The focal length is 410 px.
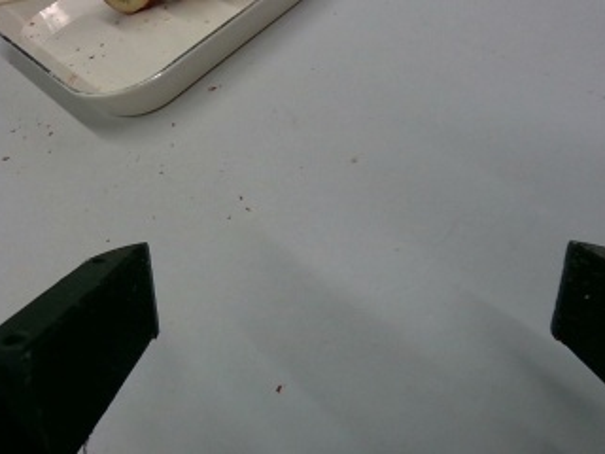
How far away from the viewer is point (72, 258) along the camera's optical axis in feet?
0.50

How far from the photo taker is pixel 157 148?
0.17 m

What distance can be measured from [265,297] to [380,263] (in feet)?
0.12

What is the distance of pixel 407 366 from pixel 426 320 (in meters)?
0.01

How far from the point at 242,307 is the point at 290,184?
0.160 ft

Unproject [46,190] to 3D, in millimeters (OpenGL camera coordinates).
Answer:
(-106, 15, -173)

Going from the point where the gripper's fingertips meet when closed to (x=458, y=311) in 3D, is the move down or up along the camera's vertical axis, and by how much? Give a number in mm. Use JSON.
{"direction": "down", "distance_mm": 18}

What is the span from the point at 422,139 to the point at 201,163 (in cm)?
8.7

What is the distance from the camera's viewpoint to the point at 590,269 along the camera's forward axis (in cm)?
7.5

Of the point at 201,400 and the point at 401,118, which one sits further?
the point at 401,118

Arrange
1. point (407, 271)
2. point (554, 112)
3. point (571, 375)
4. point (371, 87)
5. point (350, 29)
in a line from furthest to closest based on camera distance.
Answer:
point (350, 29), point (371, 87), point (554, 112), point (407, 271), point (571, 375)

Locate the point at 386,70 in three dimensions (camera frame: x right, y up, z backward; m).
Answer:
(0.036, 0.067, -0.175)

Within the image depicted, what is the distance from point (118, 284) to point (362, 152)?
10.3cm

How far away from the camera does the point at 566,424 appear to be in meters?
0.10

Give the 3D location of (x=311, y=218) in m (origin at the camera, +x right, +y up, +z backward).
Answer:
(0.003, 0.003, -0.143)

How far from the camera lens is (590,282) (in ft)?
0.25

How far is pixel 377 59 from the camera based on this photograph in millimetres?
180

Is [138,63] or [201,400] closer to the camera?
[201,400]

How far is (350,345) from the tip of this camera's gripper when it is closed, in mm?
28

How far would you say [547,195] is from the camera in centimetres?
13.2

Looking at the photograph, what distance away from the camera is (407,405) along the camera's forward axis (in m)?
0.11

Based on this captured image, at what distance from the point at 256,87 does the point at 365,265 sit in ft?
0.33

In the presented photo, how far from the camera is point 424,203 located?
0.14 m

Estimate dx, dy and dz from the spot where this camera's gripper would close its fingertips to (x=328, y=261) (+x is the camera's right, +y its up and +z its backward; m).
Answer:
(-0.004, -0.005, -0.021)

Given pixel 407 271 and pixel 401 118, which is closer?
pixel 407 271

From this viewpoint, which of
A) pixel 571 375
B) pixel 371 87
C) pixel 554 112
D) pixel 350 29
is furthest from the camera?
pixel 350 29

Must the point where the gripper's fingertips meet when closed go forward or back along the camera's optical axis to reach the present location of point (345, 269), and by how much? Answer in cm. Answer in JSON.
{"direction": "forward", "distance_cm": 1.9}
